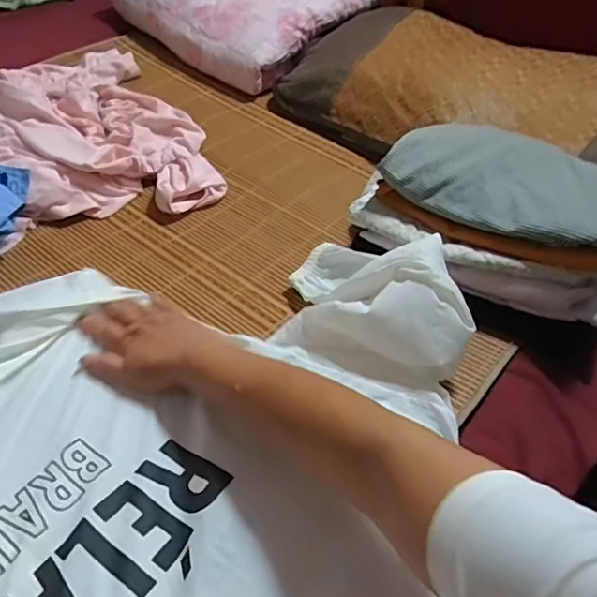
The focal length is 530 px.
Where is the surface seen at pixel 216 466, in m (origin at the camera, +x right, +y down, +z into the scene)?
(-0.072, 0.148, 0.463)

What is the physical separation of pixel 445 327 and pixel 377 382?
83mm

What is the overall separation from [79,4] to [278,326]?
1079 mm

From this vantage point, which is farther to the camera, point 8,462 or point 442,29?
point 442,29

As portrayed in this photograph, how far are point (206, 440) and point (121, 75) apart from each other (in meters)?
0.792

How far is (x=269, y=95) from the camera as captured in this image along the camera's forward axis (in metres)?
0.993

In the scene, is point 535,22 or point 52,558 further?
point 535,22

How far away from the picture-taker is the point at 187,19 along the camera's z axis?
1.051 metres

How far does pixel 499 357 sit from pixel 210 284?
342 mm

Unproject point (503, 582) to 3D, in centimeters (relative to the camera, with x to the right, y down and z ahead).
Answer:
(9.9, 13.8, 25.2)

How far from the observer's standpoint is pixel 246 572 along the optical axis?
39.1cm

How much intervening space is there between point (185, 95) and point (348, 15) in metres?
0.353

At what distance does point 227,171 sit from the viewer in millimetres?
827

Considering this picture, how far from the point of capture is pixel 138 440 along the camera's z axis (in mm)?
493

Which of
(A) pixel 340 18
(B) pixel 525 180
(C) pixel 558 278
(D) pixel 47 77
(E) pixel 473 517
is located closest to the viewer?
(E) pixel 473 517

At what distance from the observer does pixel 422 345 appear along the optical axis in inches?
19.89

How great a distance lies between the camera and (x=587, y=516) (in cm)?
27.0

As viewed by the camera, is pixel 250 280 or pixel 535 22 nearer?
pixel 250 280

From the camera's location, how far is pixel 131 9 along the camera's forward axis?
44.45 inches

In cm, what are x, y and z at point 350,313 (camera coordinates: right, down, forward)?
(5.1, 1.6, 52.3)

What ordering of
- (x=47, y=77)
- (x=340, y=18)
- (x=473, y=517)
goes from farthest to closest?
1. (x=340, y=18)
2. (x=47, y=77)
3. (x=473, y=517)

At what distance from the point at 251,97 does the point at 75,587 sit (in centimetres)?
86.2

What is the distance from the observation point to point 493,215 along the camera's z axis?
58.7cm
